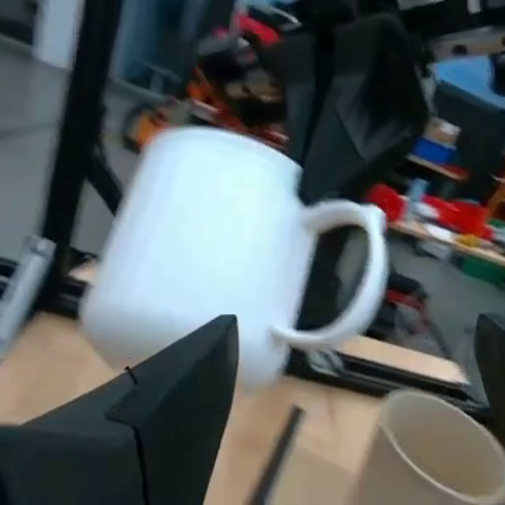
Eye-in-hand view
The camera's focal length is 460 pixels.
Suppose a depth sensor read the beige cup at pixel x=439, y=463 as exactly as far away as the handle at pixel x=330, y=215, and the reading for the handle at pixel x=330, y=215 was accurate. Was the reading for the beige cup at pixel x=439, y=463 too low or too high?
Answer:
Too low.
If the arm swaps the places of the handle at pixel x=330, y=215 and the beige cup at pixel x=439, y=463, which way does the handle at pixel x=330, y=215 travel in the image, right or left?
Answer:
Right.
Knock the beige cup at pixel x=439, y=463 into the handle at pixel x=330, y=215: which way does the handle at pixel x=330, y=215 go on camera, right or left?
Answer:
Left.
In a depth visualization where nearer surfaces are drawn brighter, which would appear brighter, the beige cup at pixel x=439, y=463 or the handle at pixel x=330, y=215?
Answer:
The handle.
